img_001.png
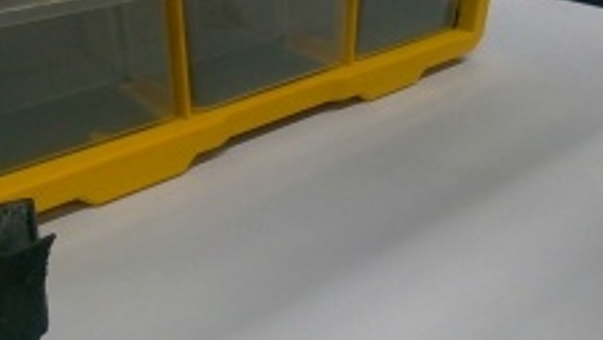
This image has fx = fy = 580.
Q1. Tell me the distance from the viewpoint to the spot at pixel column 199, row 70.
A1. about 300 millimetres

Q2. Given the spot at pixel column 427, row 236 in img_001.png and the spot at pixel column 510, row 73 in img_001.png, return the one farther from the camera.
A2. the spot at pixel column 510, row 73 in img_001.png

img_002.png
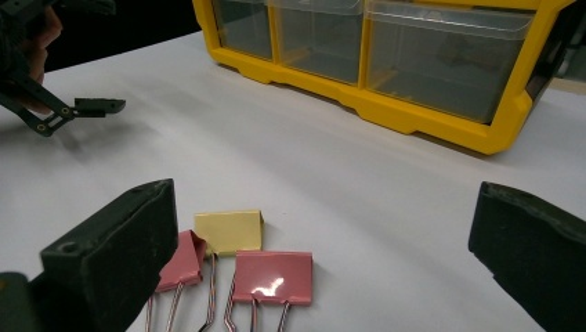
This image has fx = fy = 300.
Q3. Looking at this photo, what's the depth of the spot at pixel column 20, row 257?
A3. about 195 millimetres

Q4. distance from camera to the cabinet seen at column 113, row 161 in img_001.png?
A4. about 273 millimetres

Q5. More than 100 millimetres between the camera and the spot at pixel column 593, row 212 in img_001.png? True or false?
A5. true

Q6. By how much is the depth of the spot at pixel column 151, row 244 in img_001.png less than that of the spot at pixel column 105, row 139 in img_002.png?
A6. 50 millimetres

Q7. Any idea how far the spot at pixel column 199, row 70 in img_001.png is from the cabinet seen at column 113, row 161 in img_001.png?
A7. about 66 millimetres

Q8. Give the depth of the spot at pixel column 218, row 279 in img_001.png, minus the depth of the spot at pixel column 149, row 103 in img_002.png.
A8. -128 millimetres

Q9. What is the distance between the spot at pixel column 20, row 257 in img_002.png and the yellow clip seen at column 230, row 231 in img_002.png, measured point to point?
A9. about 142 millimetres

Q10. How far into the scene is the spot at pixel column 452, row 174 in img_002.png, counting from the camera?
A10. about 226 millimetres

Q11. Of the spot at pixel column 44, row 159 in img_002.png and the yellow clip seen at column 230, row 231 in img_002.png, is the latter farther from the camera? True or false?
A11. false

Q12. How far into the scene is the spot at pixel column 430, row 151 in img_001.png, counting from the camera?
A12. about 334 millimetres

